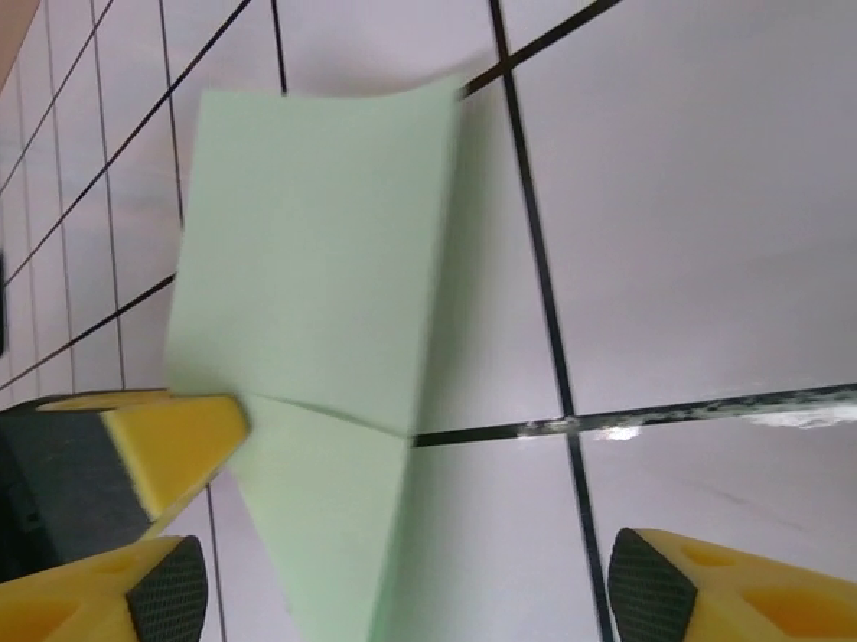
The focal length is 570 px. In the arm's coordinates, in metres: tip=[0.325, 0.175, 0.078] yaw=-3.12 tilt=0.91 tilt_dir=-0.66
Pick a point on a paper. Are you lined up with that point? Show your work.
Paper: at (309, 274)
Going straight down, the gripper lands at: (600, 498)
Error right in the picture ≈ -0.092 m
Error up in the picture ≈ 0.068 m
Picture right, in the arm's axes = (cos(yaw), sin(yaw)) = (cos(-3.12), sin(-3.12)) = (-1.000, -0.022)
Picture up, in the arm's axes = (-sin(yaw), cos(yaw)) = (0.022, -1.000)
Move = error right × picture right + error up × picture up = -0.092 × (-1.000, -0.022) + 0.068 × (0.022, -1.000) = (0.093, -0.066) m
New position = tip + move = (0.325, 0.175) + (0.093, -0.066) = (0.418, 0.109) m
Distance to move = √(0.093² + (-0.066)²) = 0.114 m
Lined up (within 0.02 m)? 0.114 ≥ 0.02, so no
